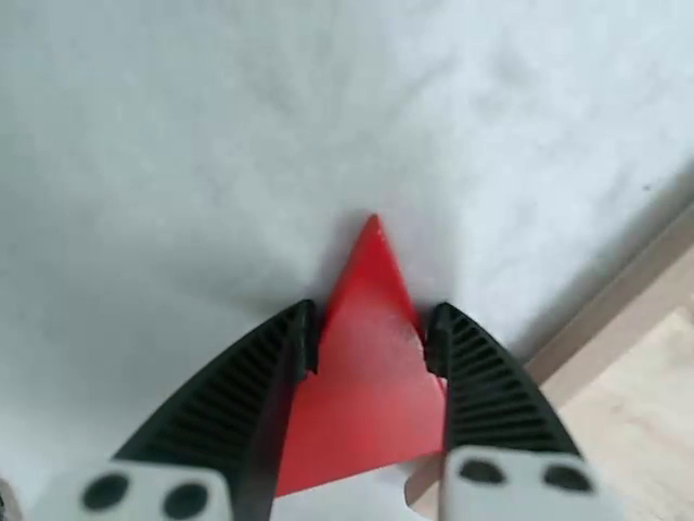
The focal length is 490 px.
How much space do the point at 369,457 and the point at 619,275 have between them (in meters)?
0.082

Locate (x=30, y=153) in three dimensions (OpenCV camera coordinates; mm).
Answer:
(-67, -22, 100)

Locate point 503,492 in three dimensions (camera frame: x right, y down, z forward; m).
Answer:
(0.021, 0.034, 0.072)

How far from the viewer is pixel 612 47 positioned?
3.62 inches

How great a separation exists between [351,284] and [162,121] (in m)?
0.053

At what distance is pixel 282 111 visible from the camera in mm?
97

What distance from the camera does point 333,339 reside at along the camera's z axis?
0.121 m

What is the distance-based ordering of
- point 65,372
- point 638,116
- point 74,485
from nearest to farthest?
1. point 74,485
2. point 638,116
3. point 65,372

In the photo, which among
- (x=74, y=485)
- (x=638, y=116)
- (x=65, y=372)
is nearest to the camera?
(x=74, y=485)

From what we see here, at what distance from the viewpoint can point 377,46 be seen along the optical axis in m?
0.091

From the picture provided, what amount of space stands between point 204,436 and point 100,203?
0.180 ft

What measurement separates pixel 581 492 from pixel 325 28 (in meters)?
0.088

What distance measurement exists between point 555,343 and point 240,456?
0.274 feet

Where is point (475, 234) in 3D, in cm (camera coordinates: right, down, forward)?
(2.6, -0.6, 11.0)

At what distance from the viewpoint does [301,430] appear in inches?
5.24

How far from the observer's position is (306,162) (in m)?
0.101

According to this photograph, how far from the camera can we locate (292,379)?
0.112 metres

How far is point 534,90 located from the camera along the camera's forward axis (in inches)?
3.76

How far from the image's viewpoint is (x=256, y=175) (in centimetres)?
10.3

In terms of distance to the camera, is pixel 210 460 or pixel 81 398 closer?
pixel 210 460

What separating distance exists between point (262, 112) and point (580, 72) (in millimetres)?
62

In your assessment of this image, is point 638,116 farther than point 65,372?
No

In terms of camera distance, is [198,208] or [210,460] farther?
[198,208]
